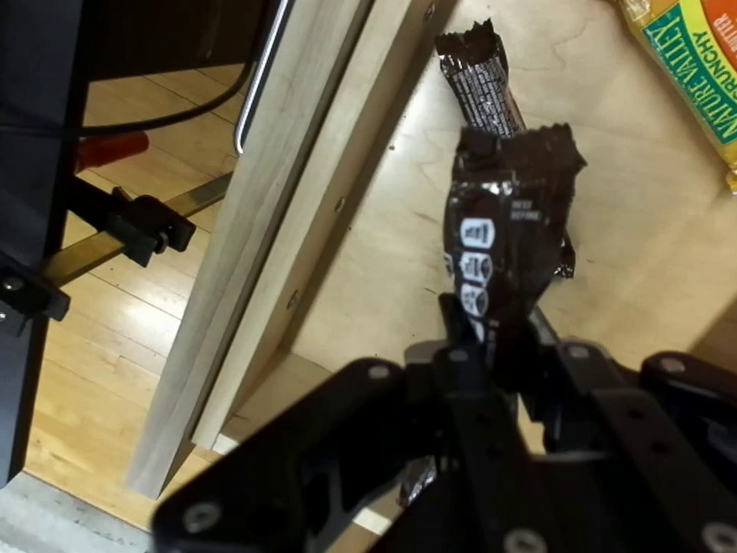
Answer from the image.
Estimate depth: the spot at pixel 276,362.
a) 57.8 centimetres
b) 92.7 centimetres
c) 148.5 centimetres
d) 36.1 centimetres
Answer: d
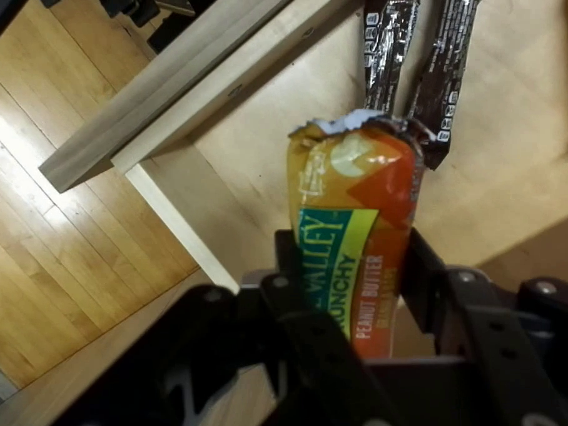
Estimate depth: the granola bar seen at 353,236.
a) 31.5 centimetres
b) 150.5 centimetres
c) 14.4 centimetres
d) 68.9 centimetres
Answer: c
